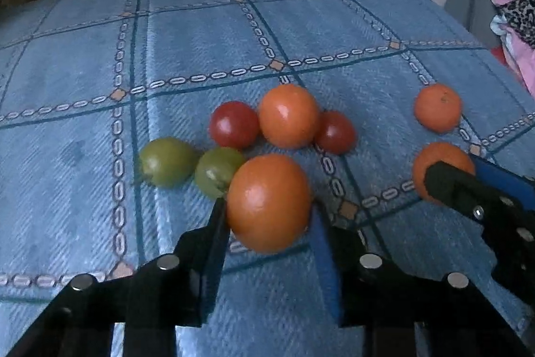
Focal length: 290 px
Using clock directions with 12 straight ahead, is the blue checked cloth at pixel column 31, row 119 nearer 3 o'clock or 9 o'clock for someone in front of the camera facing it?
3 o'clock
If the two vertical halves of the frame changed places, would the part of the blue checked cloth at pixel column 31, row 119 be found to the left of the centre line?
no
